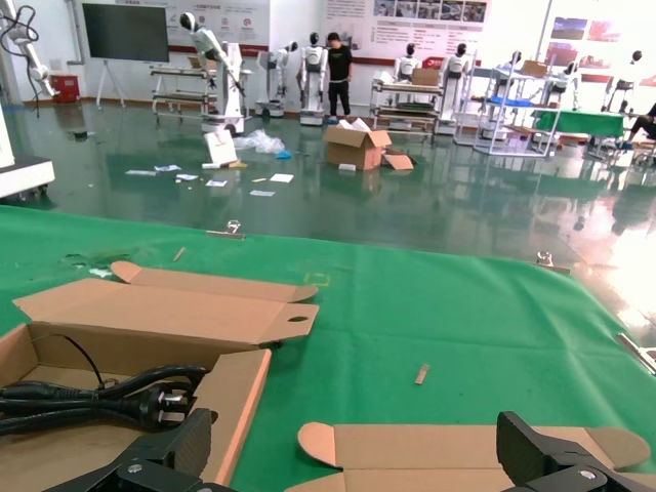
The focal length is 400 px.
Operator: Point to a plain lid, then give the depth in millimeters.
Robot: 461,451, 348 mm
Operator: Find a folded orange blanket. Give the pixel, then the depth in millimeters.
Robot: not in frame
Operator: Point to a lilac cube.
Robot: not in frame
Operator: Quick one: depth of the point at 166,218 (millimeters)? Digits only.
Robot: 2800
